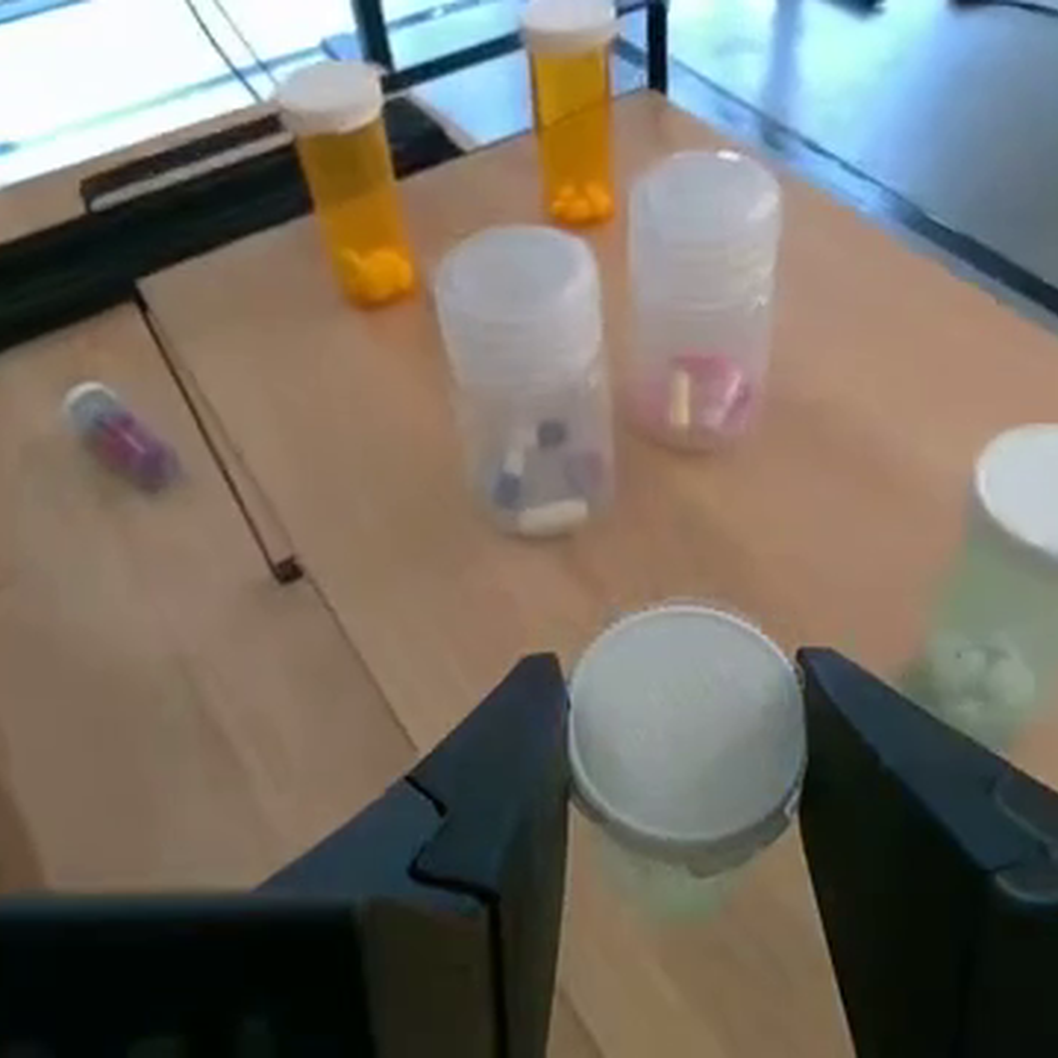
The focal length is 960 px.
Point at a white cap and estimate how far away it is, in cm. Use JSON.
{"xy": [327, 92], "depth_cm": 23.5}
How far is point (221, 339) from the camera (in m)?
0.269
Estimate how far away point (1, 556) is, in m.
0.416
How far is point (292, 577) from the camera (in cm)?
39.9
